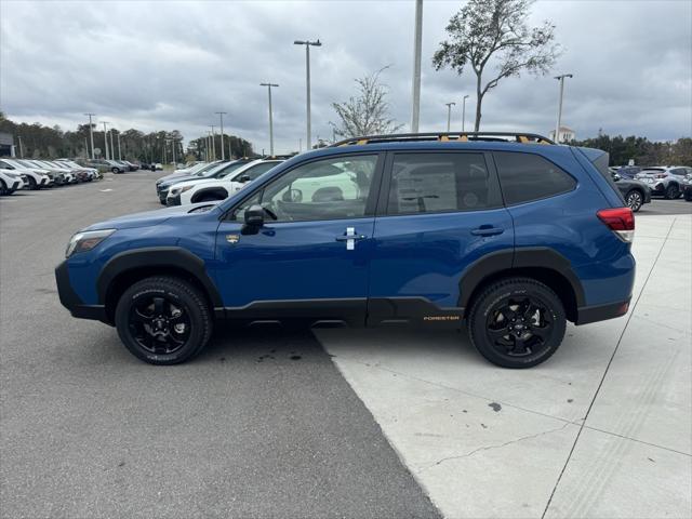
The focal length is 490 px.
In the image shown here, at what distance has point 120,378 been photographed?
3777mm

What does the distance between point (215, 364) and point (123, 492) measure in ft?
5.08

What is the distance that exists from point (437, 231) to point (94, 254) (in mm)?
2651

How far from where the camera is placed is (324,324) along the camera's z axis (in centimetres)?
394

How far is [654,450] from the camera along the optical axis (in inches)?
113

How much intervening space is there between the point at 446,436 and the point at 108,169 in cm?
6547

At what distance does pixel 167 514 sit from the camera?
2350 millimetres

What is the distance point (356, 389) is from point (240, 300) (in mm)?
1123

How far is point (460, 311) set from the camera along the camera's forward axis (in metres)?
3.85

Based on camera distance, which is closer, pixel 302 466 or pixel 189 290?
pixel 302 466

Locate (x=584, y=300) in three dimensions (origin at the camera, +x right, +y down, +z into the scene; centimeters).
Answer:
(185, 31, 383)

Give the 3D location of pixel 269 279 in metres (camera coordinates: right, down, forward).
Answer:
(-0.58, 0.15, 3.78)

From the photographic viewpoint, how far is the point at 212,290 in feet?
12.6

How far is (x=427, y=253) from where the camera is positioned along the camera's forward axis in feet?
12.2

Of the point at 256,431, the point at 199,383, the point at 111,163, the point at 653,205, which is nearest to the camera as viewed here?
the point at 256,431

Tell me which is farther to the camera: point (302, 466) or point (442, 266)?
point (442, 266)

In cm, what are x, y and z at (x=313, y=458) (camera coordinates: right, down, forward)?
(-19, 113, 279)

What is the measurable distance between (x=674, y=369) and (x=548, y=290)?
127 centimetres

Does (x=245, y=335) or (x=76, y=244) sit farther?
(x=245, y=335)

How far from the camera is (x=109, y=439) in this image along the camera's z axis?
116 inches

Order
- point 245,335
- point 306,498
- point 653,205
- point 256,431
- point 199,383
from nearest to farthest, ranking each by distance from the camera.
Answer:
1. point 306,498
2. point 256,431
3. point 199,383
4. point 245,335
5. point 653,205

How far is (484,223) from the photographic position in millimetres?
3729

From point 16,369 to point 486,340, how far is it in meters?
3.73
